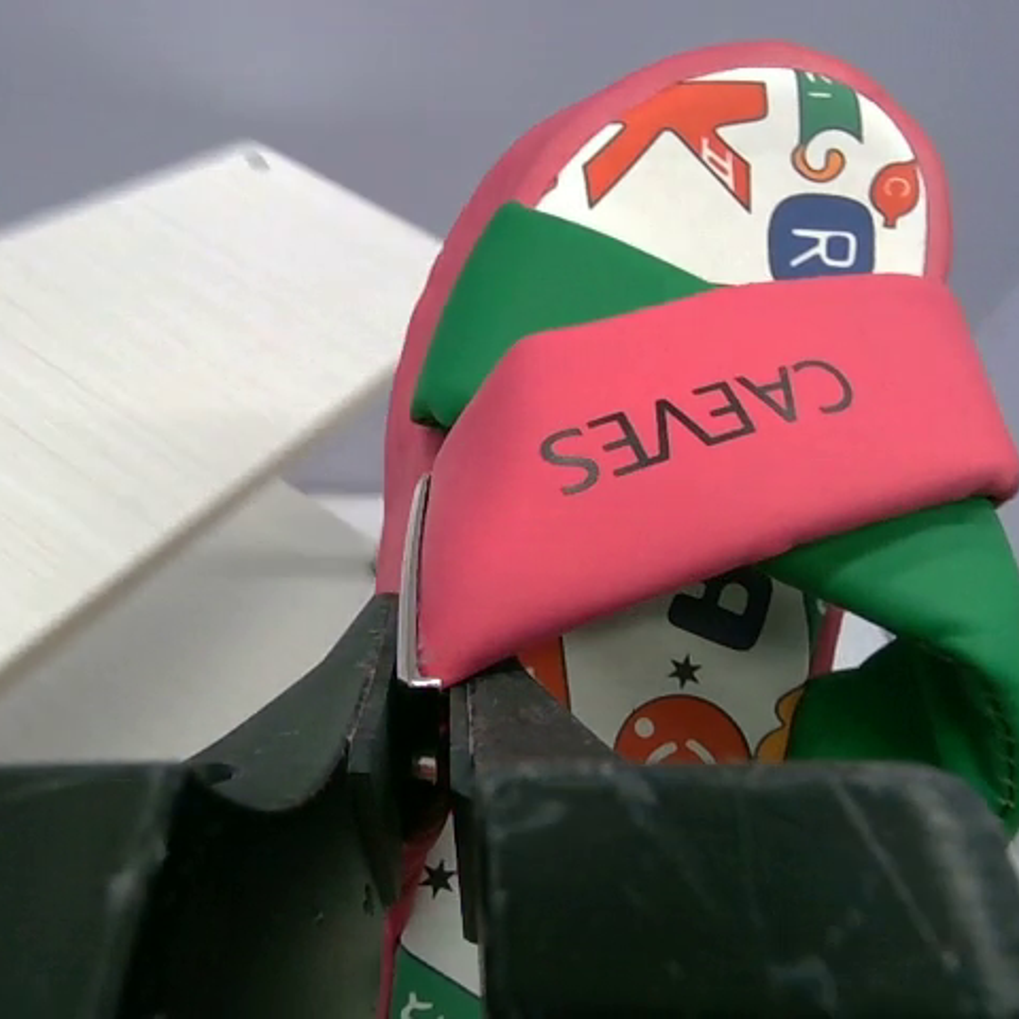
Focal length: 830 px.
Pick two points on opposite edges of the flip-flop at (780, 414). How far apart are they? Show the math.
True size ~ 11.0 cm
Edges: (407, 348), (1015, 456)
Size in pixels = sqrt((1015 - 407)**2 + (456 - 348)**2) = 618 px
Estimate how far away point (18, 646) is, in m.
0.266
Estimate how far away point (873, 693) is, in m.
0.140
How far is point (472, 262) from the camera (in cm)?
15.2
